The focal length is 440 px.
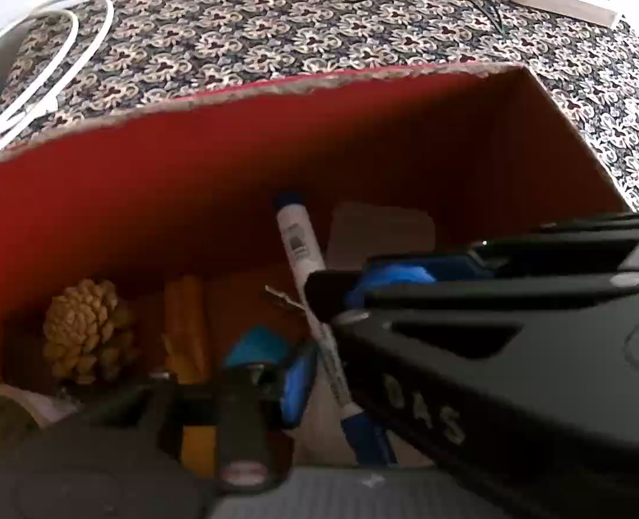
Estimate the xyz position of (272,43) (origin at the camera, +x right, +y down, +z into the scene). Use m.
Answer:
(-0.045, -0.184, 0.341)

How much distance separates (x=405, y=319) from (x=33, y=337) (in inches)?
8.51

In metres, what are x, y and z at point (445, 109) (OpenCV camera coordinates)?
(0.050, -0.061, 0.165)

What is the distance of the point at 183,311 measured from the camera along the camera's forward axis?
0.705 ft

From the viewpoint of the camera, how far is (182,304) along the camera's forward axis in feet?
0.71

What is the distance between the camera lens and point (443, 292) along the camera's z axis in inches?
3.29

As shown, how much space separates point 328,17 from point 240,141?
0.28m

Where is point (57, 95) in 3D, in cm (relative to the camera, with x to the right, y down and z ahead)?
(-23.0, -13.4, 30.6)

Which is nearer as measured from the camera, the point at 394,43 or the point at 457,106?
the point at 457,106

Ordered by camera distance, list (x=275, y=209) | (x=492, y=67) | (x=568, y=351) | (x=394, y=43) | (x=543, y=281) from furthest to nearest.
(x=394, y=43) > (x=275, y=209) > (x=492, y=67) > (x=543, y=281) > (x=568, y=351)

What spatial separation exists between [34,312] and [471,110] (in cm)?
24.3

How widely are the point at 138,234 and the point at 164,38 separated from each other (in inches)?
10.05

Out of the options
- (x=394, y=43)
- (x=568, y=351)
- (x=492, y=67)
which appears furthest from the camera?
(x=394, y=43)

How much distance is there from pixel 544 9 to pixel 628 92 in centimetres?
14.5

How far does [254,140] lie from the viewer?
15.5 cm

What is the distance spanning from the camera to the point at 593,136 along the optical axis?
0.31 m

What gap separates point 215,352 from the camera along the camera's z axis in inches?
8.40

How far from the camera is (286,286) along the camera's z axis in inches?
9.06

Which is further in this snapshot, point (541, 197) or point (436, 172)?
point (436, 172)

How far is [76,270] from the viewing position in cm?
18.7

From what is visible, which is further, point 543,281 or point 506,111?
point 506,111

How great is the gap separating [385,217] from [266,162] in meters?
0.07

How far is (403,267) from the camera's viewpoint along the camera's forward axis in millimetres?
114
